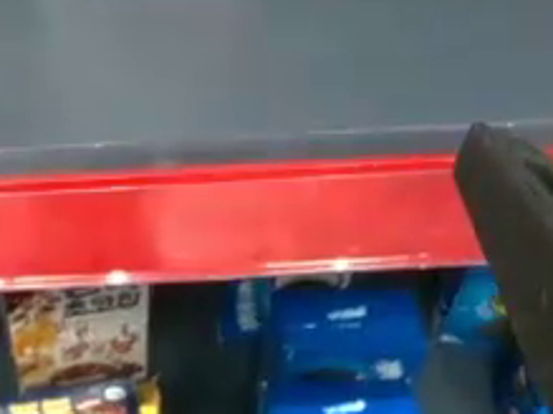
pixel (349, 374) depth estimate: 572 millimeters
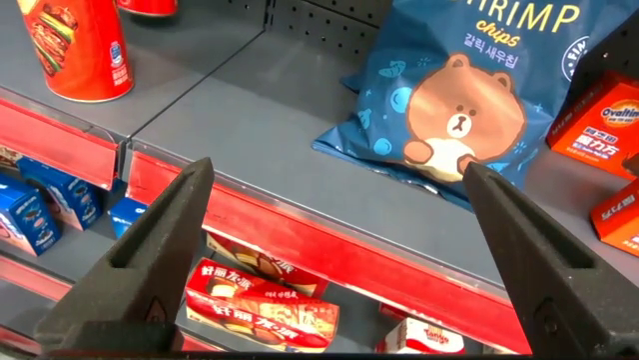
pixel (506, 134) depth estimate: 271 millimeters
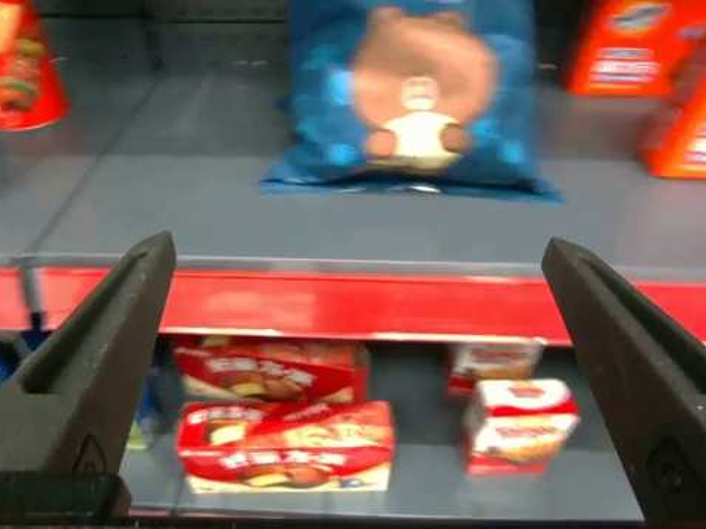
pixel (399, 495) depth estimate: 603 millimeters
